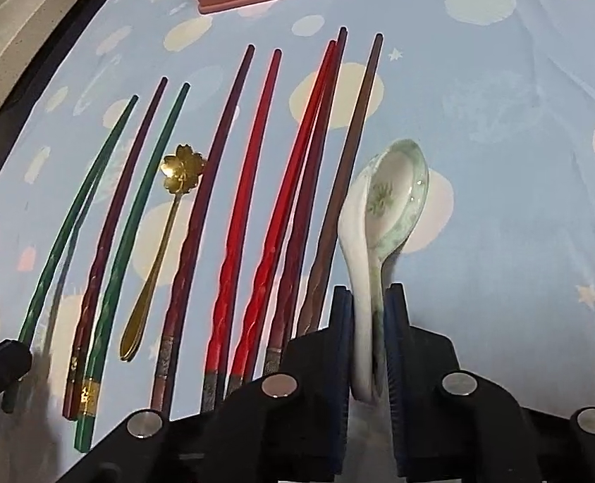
What distance is the white ceramic spoon at (383,206) from the camera at? Reply in plain English.
Somewhere near 16 centimetres.
how far between the spot at pixel (366,463) and the white ceramic spoon at (383,206)
Reply in plain English.
It's about 9 centimetres.
Find the depth of the spot at pixel (513,139). Reply in plain English.
The camera is 17 centimetres from the spot at pixel (513,139).
Between the spot at pixel (108,170) and the spot at pixel (62,83), which is further from where the shot was taken? Reply in plain English.
The spot at pixel (62,83) sits farther back.
Between the spot at pixel (391,92) and the spot at pixel (366,463), which is at greater depth? Reply in plain English.
Probably the spot at pixel (391,92).
Estimate depth: the spot at pixel (256,420). Reply in plain English.
Estimated at 7 centimetres.
